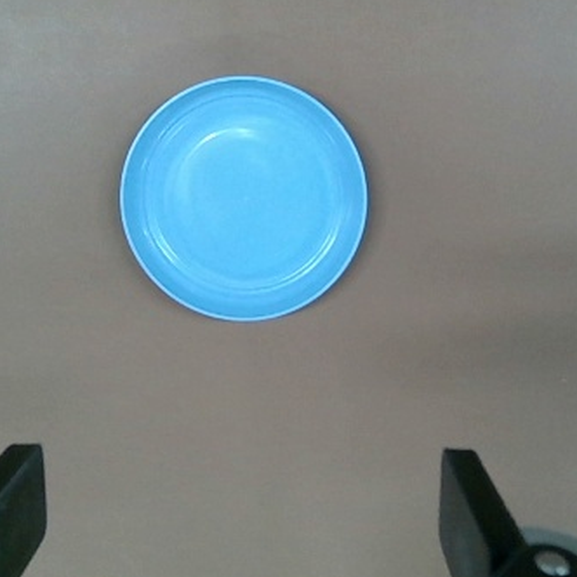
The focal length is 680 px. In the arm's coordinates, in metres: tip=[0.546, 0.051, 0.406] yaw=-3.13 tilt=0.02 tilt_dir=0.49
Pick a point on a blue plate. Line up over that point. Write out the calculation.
Blue plate: pixel (244, 204)
Spot straight below the gripper: (284, 227)
Gap right in the picture ≈ -0.034 m
Gap up in the picture ≈ 0.020 m
Picture right, in the arm's axes = (cos(yaw), sin(yaw)) = (cos(-3.13), sin(-3.13)) = (-1.000, -0.012)
Picture up, in the arm's axes = (-sin(yaw), cos(yaw)) = (0.012, -1.000)
Move = gap right * picture right + gap up * picture up = -0.034 * (-1.000, -0.012) + 0.020 * (0.012, -1.000) = (0.034, -0.020) m
New position = tip + move = (0.546, 0.051) + (0.034, -0.020) = (0.580, 0.031) m
Length of the move = sqrt(0.034^2 + (-0.020)^2) = 0.039 m
Lined up before moving (within 0.02 m)? 0.039 >= 0.02, so no
